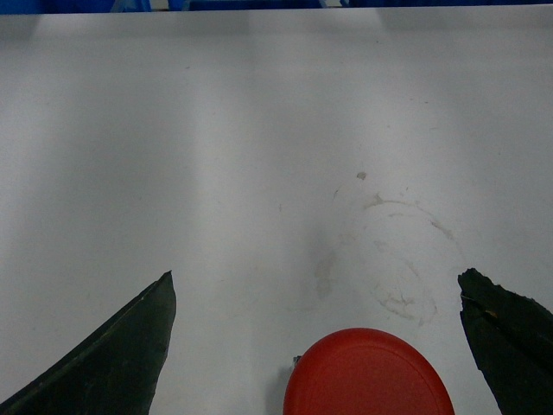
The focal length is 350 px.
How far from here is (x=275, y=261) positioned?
0.559 ft

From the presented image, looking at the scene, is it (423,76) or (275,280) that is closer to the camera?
(275,280)

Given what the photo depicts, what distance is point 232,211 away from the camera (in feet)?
0.602

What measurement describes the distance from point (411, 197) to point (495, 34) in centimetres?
18.8

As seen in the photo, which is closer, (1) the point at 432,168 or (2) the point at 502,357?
(2) the point at 502,357

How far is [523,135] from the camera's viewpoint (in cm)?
22.5

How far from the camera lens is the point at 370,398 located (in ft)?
0.256

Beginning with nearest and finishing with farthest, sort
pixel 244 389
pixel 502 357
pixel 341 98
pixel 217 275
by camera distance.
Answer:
pixel 502 357, pixel 244 389, pixel 217 275, pixel 341 98

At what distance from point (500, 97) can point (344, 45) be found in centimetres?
11.7

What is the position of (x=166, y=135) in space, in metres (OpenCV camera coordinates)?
(-0.070, -0.049, 0.208)

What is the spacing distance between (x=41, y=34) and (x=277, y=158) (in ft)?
0.667

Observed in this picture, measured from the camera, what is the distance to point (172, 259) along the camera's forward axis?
168 millimetres

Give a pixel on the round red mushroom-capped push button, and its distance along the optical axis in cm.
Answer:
[370, 377], 8.0 cm

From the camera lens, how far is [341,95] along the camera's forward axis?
23.3cm

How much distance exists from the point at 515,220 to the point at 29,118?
289 mm

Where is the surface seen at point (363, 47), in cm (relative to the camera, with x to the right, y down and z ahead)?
(6.0, -12.7, 26.0)

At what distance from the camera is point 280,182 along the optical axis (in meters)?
0.194

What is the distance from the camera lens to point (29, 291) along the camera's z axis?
0.158 metres
